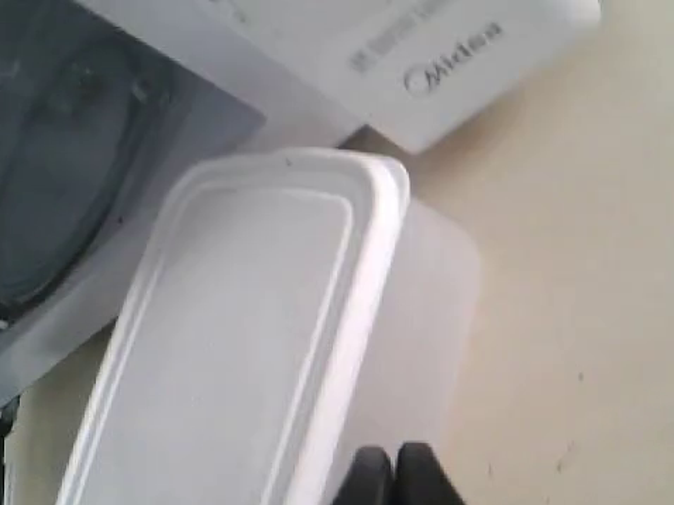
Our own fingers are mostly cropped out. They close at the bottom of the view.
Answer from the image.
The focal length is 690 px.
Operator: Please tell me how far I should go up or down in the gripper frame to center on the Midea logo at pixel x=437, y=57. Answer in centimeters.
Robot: up by 7.0
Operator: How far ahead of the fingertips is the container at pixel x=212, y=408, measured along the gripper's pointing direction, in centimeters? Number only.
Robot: 9.8
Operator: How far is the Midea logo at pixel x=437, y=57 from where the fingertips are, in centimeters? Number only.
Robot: 15.1
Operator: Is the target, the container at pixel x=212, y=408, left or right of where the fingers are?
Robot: left
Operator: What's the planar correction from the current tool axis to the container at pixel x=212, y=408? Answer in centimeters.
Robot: left by 5.6 and down by 3.5
